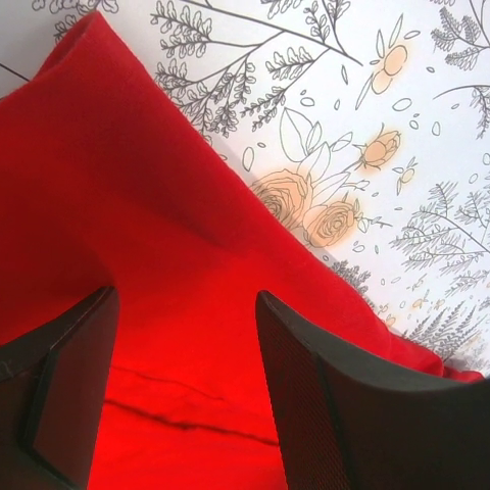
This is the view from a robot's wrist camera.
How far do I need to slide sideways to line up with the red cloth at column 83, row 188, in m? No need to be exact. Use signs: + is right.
-0.03
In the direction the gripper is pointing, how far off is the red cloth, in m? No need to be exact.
0.01
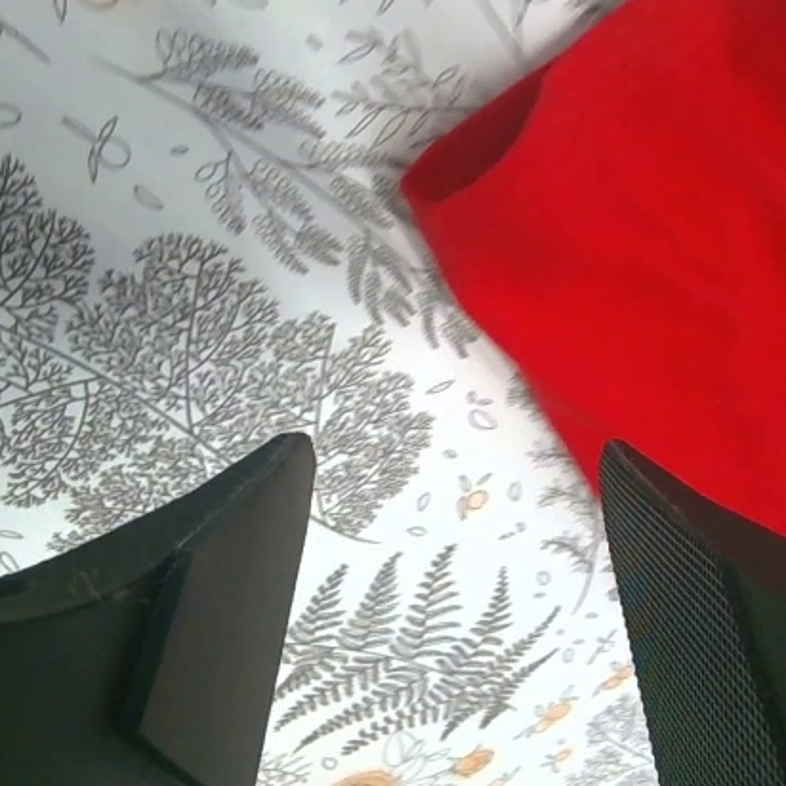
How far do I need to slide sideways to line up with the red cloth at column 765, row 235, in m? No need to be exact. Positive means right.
0.10
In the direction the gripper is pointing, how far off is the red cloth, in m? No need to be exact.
0.10
